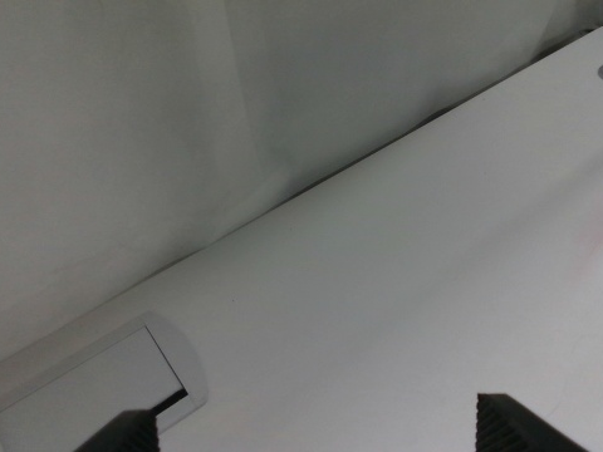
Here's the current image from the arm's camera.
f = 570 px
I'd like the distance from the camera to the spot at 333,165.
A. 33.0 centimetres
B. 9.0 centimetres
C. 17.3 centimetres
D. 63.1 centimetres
D. 63.1 centimetres
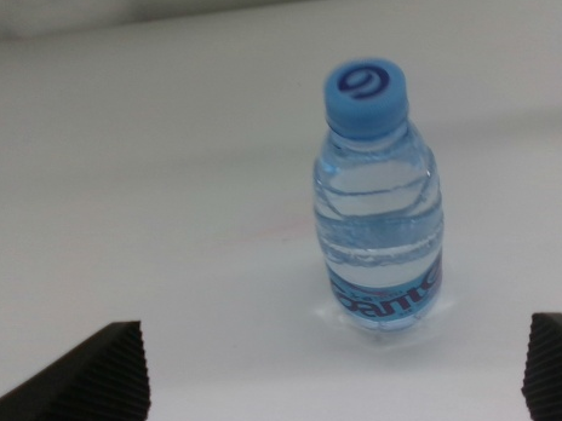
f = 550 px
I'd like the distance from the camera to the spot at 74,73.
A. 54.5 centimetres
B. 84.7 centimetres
A. 54.5 centimetres
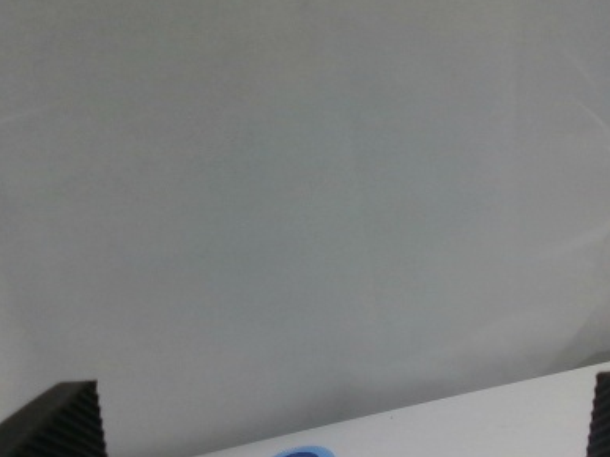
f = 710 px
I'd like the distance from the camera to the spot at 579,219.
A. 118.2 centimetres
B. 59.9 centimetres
B. 59.9 centimetres
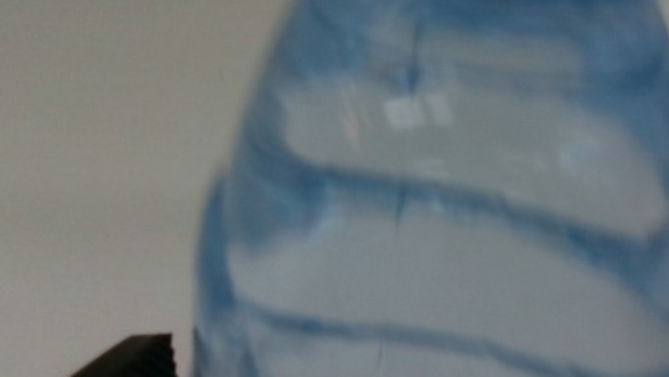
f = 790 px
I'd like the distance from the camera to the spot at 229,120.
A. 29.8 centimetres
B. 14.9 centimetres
A. 29.8 centimetres
